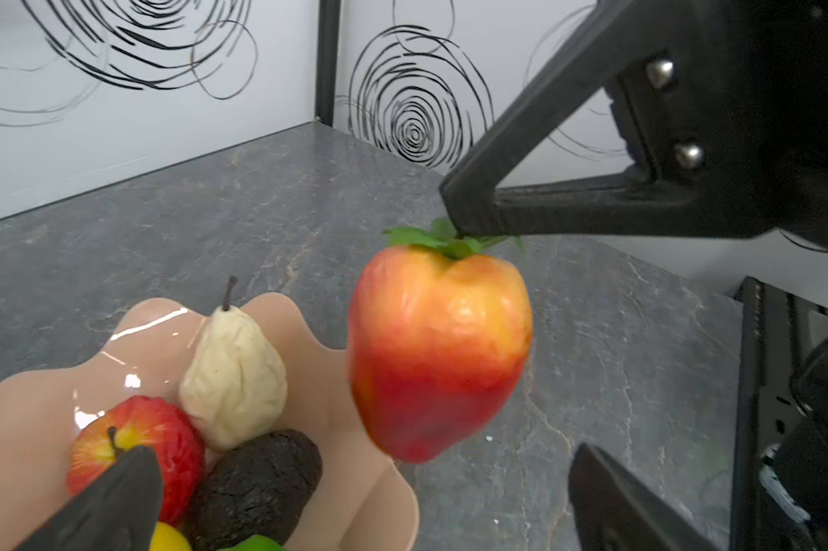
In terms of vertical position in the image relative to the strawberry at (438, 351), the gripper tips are further down.
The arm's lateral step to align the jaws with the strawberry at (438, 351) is 2.1 centimetres to the right.
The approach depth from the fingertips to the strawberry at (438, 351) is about 3.3 centimetres.
